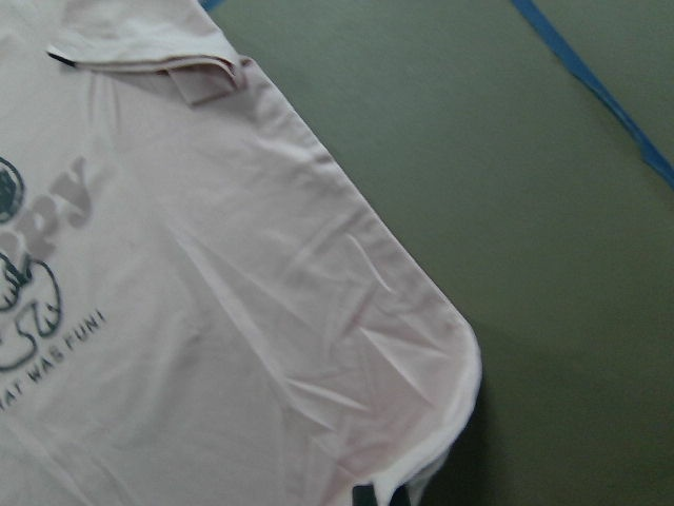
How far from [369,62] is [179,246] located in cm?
17.1

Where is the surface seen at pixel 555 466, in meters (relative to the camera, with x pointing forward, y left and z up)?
(0.257, -0.115, -0.114)

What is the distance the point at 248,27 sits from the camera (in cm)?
33.6

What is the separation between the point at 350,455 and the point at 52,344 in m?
0.212

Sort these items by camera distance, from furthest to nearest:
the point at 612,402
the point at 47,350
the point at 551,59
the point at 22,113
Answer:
the point at 22,113, the point at 47,350, the point at 551,59, the point at 612,402

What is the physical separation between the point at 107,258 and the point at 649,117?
0.346 m

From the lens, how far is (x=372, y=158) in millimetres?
304

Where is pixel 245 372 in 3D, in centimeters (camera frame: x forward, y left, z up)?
(29.6, 5.6, -7.4)

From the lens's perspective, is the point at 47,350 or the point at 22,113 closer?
the point at 47,350

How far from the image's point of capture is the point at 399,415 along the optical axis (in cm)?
27.4

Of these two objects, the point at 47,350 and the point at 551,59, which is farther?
the point at 47,350

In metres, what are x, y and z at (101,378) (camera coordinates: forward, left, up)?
(0.314, 0.153, -0.082)

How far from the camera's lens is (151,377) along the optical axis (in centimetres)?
30.6

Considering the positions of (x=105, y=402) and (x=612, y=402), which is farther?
(x=105, y=402)

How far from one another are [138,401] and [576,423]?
0.257m

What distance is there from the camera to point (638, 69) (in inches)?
11.04

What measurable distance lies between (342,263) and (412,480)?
0.448ft

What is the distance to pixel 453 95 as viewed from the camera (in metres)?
0.300

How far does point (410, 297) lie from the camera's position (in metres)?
0.282

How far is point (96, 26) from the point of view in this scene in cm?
35.8

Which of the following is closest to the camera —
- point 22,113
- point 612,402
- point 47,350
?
point 612,402

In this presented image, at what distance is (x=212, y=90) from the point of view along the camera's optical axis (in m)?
0.329

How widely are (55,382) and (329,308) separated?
0.191 meters
